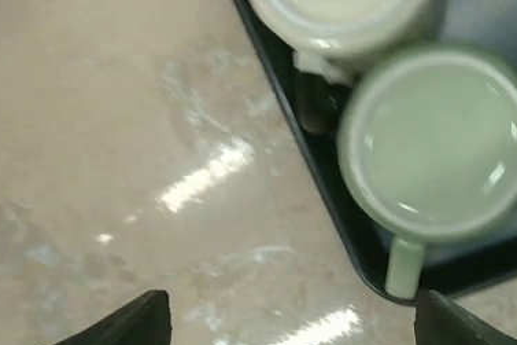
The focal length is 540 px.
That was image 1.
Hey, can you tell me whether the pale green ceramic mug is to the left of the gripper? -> no
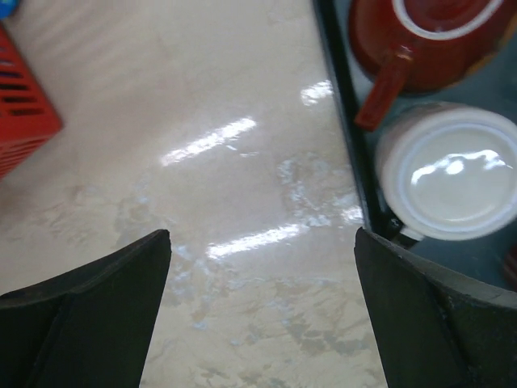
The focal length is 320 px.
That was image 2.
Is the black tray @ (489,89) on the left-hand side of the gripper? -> no
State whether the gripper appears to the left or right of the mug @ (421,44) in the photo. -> left
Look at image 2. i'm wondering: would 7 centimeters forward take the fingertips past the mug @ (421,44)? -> no
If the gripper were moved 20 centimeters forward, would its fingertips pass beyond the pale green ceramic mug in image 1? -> yes
